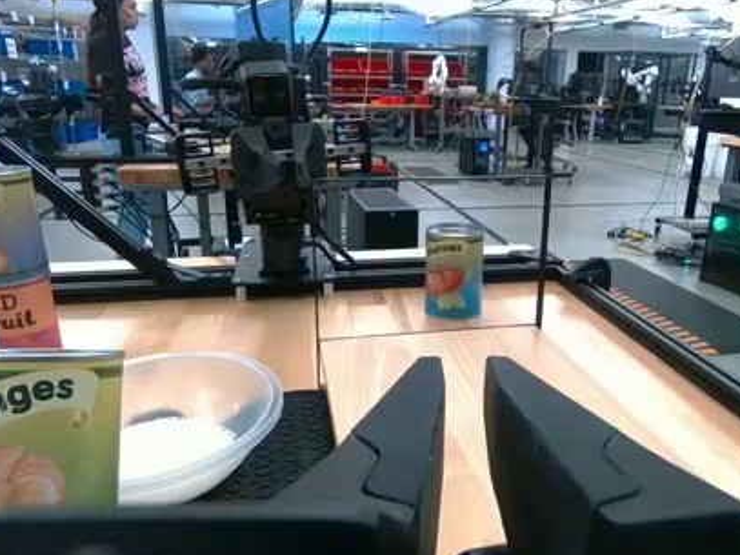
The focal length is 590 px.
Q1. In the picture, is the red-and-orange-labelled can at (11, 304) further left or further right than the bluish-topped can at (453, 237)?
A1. left

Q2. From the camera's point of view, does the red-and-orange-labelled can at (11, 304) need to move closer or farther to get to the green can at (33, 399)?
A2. closer

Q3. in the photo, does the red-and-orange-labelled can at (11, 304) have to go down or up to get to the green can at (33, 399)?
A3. down

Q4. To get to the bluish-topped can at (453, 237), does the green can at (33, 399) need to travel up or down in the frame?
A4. up

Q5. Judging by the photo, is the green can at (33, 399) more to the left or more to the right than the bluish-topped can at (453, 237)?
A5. left

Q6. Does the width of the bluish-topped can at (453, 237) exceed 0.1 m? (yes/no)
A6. no

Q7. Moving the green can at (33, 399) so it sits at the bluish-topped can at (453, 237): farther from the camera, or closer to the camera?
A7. farther

